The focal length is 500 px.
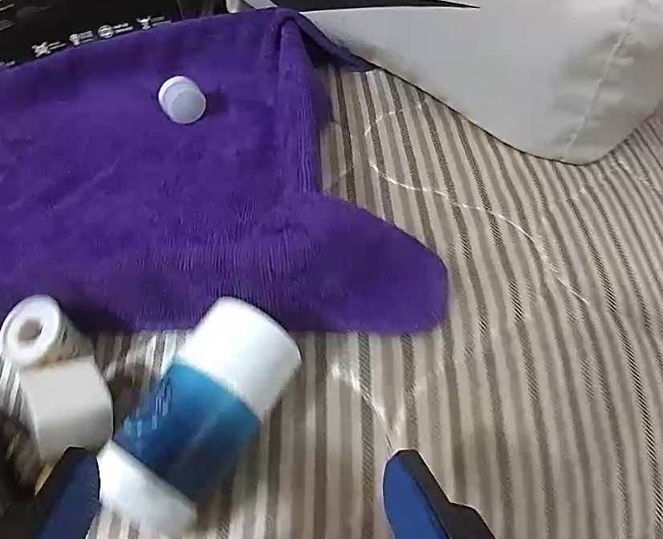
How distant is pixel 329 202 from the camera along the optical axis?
169 millimetres

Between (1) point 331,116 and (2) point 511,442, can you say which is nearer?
(2) point 511,442

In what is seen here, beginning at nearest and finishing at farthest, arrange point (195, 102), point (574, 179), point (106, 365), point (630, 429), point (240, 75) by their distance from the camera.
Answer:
point (630, 429) < point (106, 365) < point (574, 179) < point (195, 102) < point (240, 75)

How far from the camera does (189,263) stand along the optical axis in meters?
0.162

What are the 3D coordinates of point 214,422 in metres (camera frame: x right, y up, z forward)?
(-0.033, -0.044, 0.136)

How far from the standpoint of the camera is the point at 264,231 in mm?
170

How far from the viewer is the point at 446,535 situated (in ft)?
0.262

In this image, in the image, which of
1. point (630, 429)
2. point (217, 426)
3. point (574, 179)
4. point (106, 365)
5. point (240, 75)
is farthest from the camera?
point (240, 75)

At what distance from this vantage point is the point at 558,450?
0.506 ft

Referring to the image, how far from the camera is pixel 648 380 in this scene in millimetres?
168

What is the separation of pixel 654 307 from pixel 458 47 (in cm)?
15.1

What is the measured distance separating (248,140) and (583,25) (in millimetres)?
177

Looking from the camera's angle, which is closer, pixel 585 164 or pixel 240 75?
pixel 585 164

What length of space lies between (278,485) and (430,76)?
21.5 centimetres

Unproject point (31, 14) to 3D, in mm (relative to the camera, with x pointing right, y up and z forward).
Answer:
(-232, 222, 314)

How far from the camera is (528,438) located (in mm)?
158

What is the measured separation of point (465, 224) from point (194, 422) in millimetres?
146

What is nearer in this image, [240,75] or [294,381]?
[294,381]

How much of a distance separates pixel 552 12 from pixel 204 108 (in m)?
0.190

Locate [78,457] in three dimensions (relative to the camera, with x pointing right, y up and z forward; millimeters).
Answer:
(-54, -40, 91)

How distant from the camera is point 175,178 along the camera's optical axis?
0.239 m

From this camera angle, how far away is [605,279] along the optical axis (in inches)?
7.77

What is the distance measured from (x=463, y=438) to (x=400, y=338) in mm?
44
